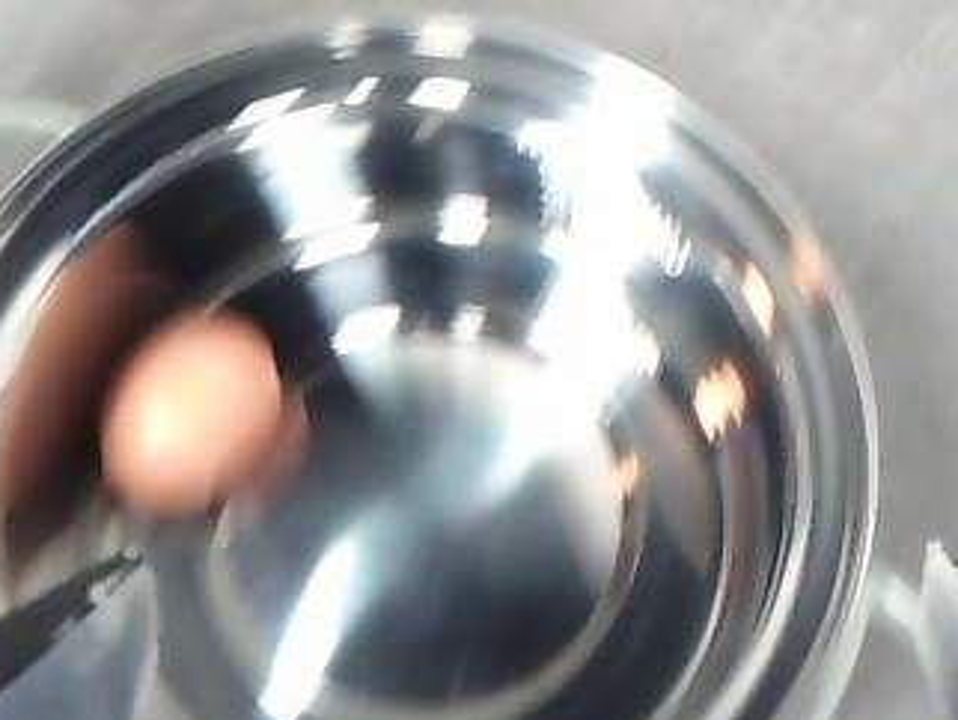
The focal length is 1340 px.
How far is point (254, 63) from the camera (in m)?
0.35
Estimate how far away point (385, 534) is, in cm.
41.5
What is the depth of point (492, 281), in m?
0.40
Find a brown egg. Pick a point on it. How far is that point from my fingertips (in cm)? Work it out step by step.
Where the fingertips would meet: at (561, 587), depth ≈ 13.4 cm
Brown egg: at (191, 420), depth ≈ 36.9 cm
Forward = object depth - fingertip depth = 36.9 - 13.4 = 23.5 cm
Right of the fingertips ≈ -10.2 cm
Down from the fingertips ≈ -0.1 cm
Total distance = √(forward² + right² + down²) = √(23.5² + (-10.2)² + (-0.1)²) = 25.6 cm
